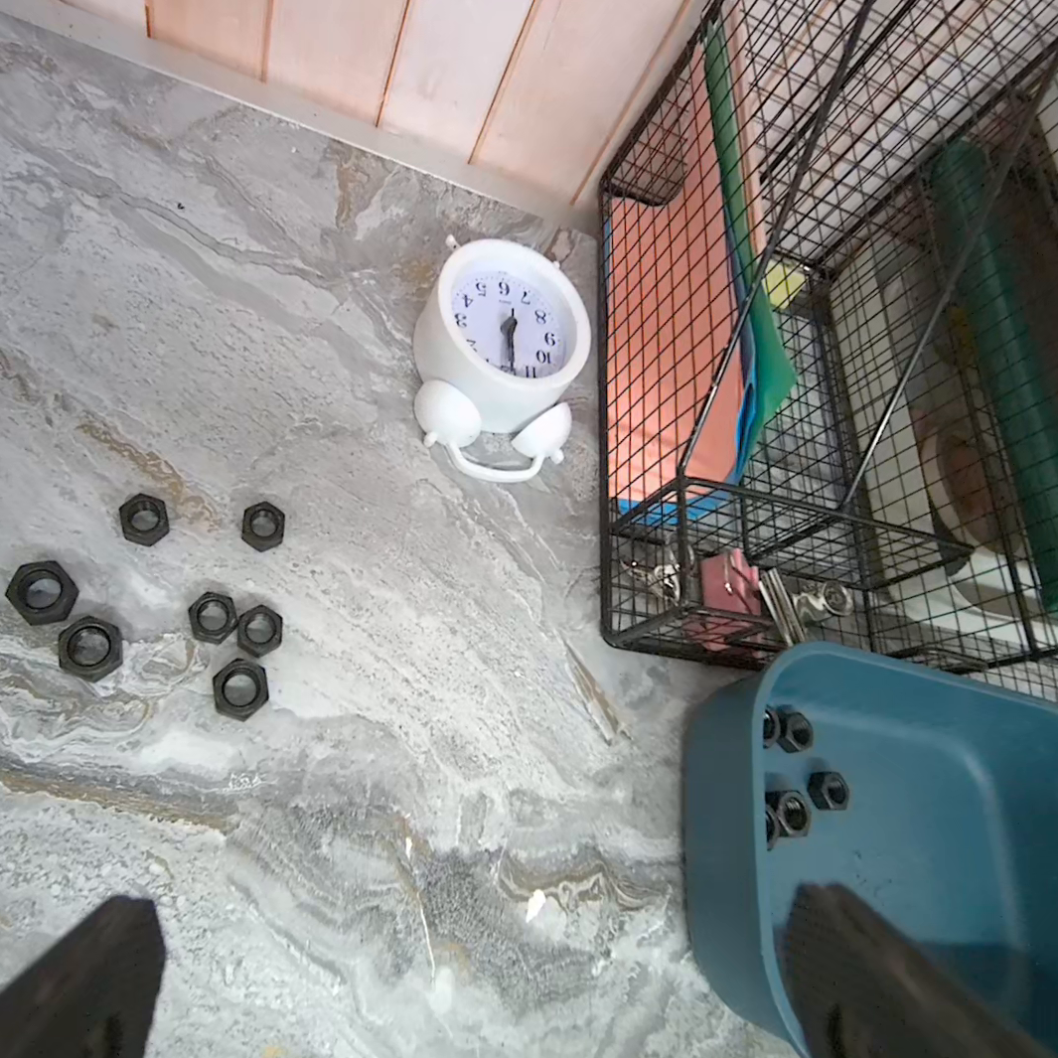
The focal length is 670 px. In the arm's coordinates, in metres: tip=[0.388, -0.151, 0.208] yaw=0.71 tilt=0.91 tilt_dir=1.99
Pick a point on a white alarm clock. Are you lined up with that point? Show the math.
White alarm clock: pixel (503, 337)
Where the gripper would land if lowered straight down: (302, 859)
Gap right in the image: about 0.076 m
Gap up in the image: about 0.230 m
Image right, in the arm's axes = (cos(yaw), sin(yaw)) = (cos(0.71), sin(0.71)) = (0.758, 0.652)
Image up, in the arm's axes = (-sin(yaw), cos(yaw)) = (-0.652, 0.758)
Move = gap right * image right + gap up * image up = 0.076 * (0.758, 0.652) + 0.230 * (-0.652, 0.758) = (-0.092, 0.224) m
Target = tip + move = (0.388, -0.151) + (-0.092, 0.224) = (0.296, 0.073) m
Length of the move = sqrt((-0.092)^2 + 0.224^2) = 0.242 m
Lined up (within 0.02 m)? 0.242 >= 0.02, so no
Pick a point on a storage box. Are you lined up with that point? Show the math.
Storage box: pixel (984, 853)
Where the gripper would land if lowered straight down: (302, 859)
Gap right in the image: about 0.380 m
Gap up in the image: about -0.003 m
Image right, in the arm's axes = (cos(yaw), sin(yaw)) = (cos(0.71), sin(0.71)) = (0.758, 0.652)
Image up, in the arm's axes = (-sin(yaw), cos(yaw)) = (-0.652, 0.758)
Move = gap right * image right + gap up * image up = 0.380 * (0.758, 0.652) + (-0.003) * (-0.652, 0.758) = (0.290, 0.245) m
Target = tip + move = (0.388, -0.151) + (0.290, 0.245) = (0.678, 0.094) m
Length of the move = sqrt(0.290^2 + 0.245^2) = 0.380 m
Lined up (within 0.02 m)? 0.380 >= 0.02, so no
